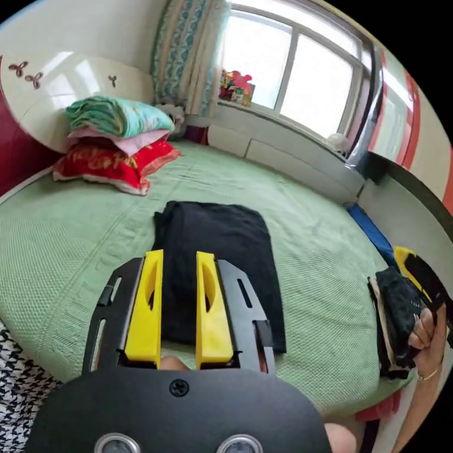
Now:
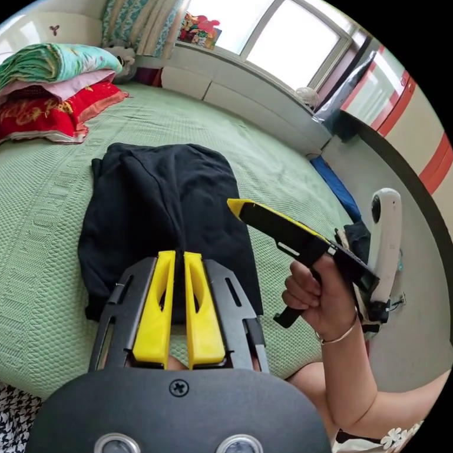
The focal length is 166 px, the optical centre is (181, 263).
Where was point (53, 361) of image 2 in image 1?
hidden
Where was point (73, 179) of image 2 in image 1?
[139, 226]
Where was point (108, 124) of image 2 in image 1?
[166, 181]
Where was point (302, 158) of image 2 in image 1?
[339, 208]
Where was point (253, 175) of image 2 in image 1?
[287, 230]
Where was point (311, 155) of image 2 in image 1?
[348, 203]
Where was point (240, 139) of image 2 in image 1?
[278, 195]
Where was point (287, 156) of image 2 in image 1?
[323, 208]
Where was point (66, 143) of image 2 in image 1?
[132, 194]
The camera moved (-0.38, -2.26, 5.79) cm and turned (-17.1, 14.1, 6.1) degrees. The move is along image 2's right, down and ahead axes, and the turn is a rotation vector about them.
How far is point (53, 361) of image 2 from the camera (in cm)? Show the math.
Match in image 1: hidden, so can't triangulate
Depth by eye: about 12.9 cm
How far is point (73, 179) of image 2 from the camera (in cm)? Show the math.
Match in image 1: (139, 226)
Lens distortion: too large to triangulate
Depth by eye: about 22.3 cm
